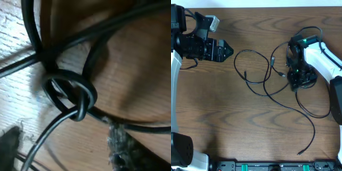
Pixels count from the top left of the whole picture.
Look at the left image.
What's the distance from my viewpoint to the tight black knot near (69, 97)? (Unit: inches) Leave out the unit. 4
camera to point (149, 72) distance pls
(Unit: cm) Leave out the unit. 9
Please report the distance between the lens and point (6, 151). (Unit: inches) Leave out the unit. 3
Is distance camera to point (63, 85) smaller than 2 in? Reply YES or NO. NO
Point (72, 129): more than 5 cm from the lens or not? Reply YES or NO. YES
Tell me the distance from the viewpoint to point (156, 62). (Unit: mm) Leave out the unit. 86
